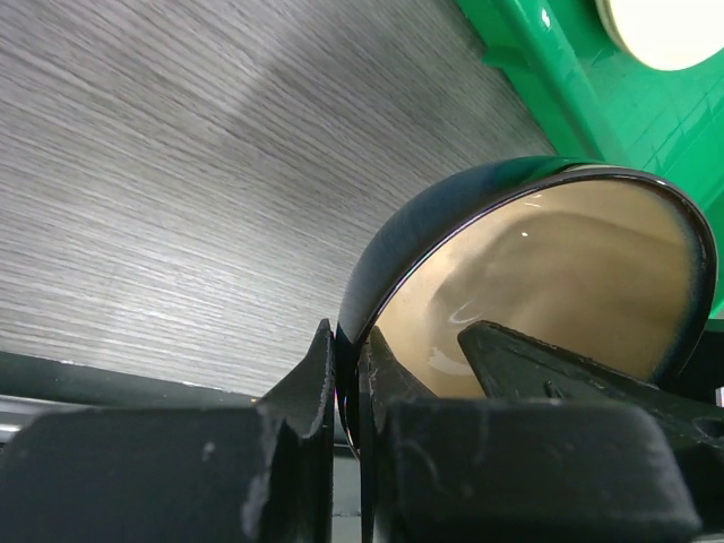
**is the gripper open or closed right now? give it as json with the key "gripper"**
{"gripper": "closed"}

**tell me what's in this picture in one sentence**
a black gripper is pinching the rim of a glossy bowl with a dark outside and a beige inside, over a grey wood-grain surface with a green plastic tray in the top right corner.

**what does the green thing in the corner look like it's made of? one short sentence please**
it looks like it's made of shiny plastic.

**depth of the brown bowl at pixel (543, 272)**
Approx. 16.3cm.

**Looking at this photo, what's the depth of the green plastic bin at pixel (532, 68)?**
Approx. 17.2cm.

**Distance between the brown bowl at pixel (543, 272) and the spot at pixel (458, 217) please**
Approx. 7.7cm.

**Between the spot at pixel (454, 52) and the green plastic bin at pixel (532, 68), what's the distance?**
Approx. 5.2cm.

